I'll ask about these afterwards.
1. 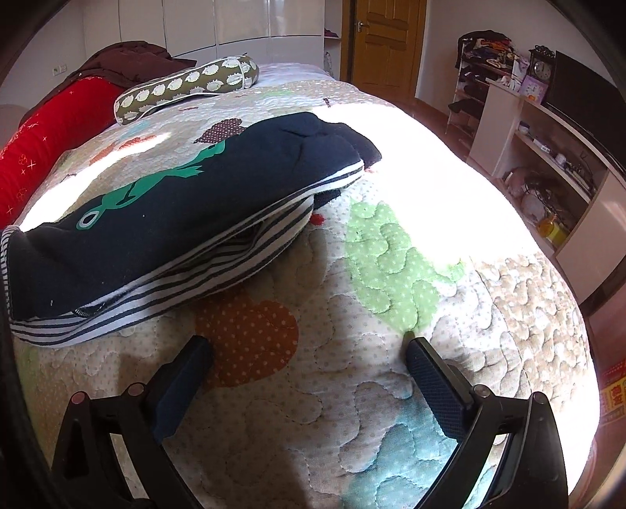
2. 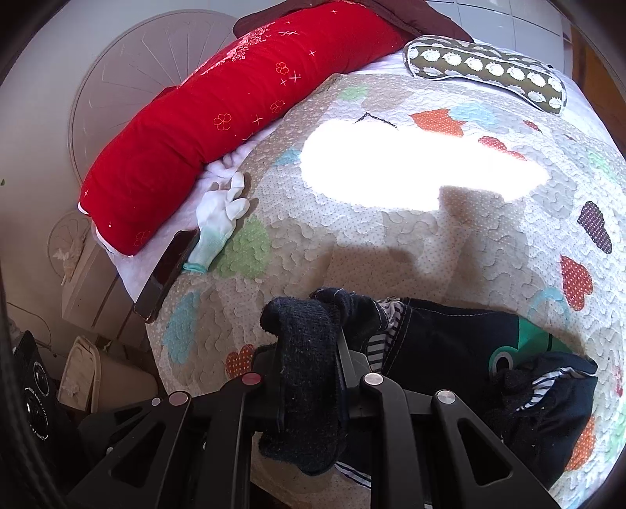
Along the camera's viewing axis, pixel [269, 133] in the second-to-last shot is 0.160 m out.
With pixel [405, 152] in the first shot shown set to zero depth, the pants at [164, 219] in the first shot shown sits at -0.073 m.
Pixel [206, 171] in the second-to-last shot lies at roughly 0.170 m from the camera.
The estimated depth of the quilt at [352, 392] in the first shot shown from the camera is 0.090 m.
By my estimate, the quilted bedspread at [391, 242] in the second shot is 0.231 m from the camera.
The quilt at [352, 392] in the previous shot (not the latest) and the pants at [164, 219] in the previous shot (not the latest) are 0.147 m apart.
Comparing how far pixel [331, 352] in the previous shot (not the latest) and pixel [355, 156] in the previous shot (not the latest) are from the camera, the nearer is pixel [331, 352] in the previous shot (not the latest).
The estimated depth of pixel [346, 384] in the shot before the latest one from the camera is 0.093 m.
